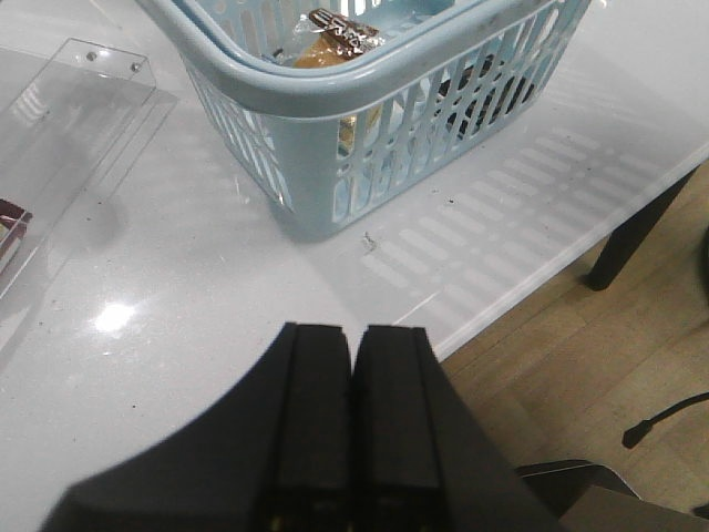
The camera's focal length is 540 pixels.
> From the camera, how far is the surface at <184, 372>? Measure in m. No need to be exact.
It's roughly 0.36 m from the lens.
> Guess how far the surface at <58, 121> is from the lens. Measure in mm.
About 478 mm from the camera.
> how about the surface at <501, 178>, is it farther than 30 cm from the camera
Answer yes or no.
Yes.
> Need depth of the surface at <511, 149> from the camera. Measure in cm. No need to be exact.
The camera is 46 cm from the surface at <511, 149>.
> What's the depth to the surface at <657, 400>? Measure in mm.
About 1154 mm.
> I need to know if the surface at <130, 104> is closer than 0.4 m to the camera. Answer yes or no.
No.
